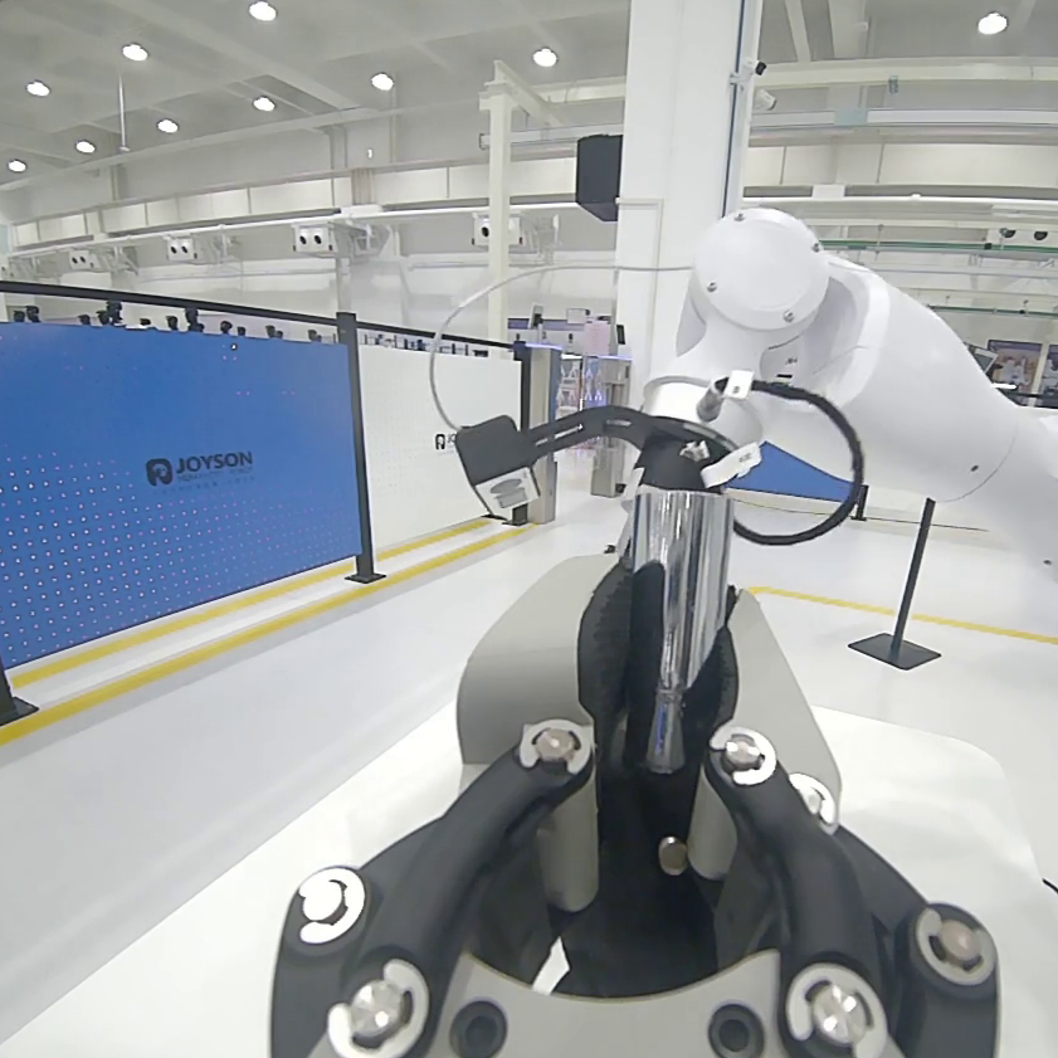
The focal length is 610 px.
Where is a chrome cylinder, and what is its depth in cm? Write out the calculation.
Pixel: (678, 527)
Endpoints: (662, 773), (684, 490)
Apparent size = sqrt((684 - 662)**2 + (773 - 490)**2) = 284 px
Actual size ~ 4.9 cm
Distance = focal length * actual size / apparent size = 610 * 4.9 / 284 = 10.5 cm
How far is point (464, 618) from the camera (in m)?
2.562
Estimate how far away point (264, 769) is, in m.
1.522
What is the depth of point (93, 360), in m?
1.691
